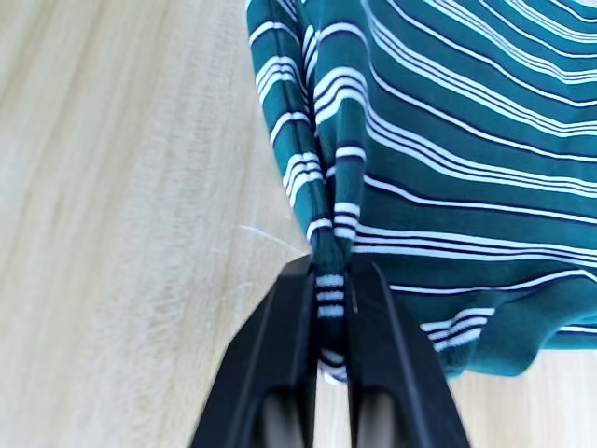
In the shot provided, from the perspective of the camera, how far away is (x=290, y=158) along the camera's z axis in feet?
0.335

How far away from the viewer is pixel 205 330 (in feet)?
0.316

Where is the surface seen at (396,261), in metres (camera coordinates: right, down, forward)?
(0.038, 0.009, 0.115)

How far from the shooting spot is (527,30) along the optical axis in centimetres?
17.8

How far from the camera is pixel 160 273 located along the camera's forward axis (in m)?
0.097

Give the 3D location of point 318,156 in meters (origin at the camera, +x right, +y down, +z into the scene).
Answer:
(0.005, -0.031, 0.104)

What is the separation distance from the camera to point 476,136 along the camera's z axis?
14.5 cm

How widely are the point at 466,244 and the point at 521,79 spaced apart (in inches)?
4.69

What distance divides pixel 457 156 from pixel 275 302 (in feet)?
0.388

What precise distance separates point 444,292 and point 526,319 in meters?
0.043

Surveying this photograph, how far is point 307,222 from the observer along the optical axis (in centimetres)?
9.8

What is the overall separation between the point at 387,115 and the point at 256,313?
0.102m

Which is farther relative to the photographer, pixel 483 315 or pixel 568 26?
pixel 568 26

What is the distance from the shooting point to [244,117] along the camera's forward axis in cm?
10.8

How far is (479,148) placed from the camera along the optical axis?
0.475 ft

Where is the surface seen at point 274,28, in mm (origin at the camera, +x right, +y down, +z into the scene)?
(-11, -81, 108)

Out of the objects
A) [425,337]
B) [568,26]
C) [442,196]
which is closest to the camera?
[425,337]

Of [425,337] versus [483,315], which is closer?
[425,337]

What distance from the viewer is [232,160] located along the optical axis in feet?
0.348

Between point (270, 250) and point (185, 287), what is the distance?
3.2cm

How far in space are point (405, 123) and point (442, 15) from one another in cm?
7.2

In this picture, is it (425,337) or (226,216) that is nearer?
(425,337)

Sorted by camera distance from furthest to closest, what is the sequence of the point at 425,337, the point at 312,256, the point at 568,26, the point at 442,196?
1. the point at 568,26
2. the point at 442,196
3. the point at 312,256
4. the point at 425,337
